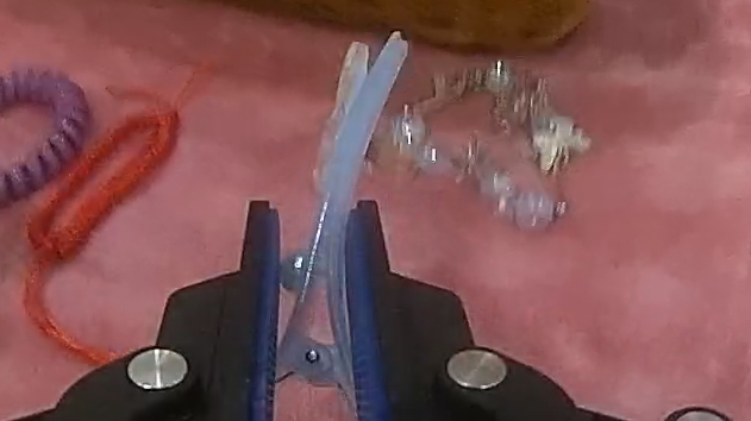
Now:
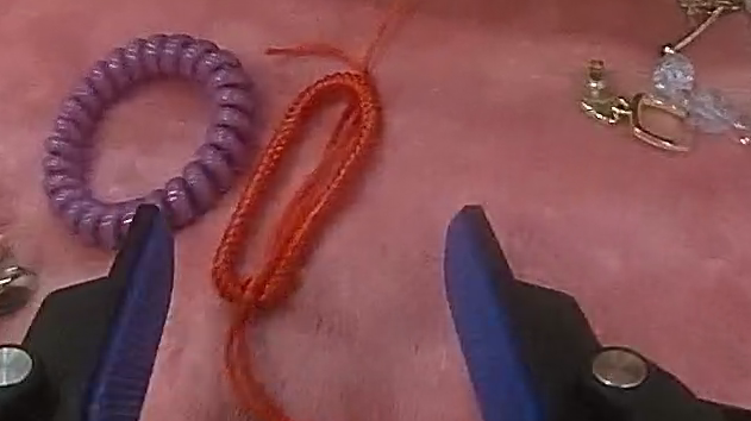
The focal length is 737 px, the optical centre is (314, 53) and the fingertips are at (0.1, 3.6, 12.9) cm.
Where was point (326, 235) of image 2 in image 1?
[113, 213]
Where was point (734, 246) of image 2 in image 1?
[431, 254]
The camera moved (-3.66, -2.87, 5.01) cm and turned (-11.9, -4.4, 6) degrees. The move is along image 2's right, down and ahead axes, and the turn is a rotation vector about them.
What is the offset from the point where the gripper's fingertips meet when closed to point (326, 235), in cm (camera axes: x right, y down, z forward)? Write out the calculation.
In image 1: (113, 213)
Lens distortion: small
With the camera's turn undone = (113, 213) rotated by (11.9, 4.4, -6) degrees = (186, 73)
Disparity in y = 73 - 235 = -162 px
Pixels from centre = 73 - 53 = 20 px
Depth = (focal length * move down - pixels from centre * move ahead) / disparity = (737 * (-2.87) - 20 * 5.01) / (-162) = (-2115.19 - 100.2) / (-162) = -2215.39 / (-162) = 13.7 cm
Right of the camera = (x - centre x) * depth / focal length = (326 - 314) * 13.7 / 737 = 0.2 cm
Down from the camera = (y - centre y) * depth / focal length = (235 - 53) * 13.7 / 737 = 3.4 cm
From the fingertips = (right, down, depth) - fingertips = (0.2, 3.4, 13.7) - (0.1, 3.6, 12.9) = (0.1, -0.2, 0.8) cm
If I closed now, would that point be between the fingertips? maybe
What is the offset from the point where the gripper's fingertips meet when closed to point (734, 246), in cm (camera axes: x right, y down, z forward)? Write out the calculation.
In image 1: (431, 254)
Lens distortion: too large to triangulate
Depth ≈ 12.0 cm
Right of the camera ≈ 8.0 cm
Down from the camera ≈ 3.7 cm
From the fingertips = (right, down, depth) - fingertips = (8.0, 3.7, 12.0) - (0.1, 3.6, 12.9) = (7.9, 0.1, -0.9) cm
If I closed now, would that point be between the fingertips? no
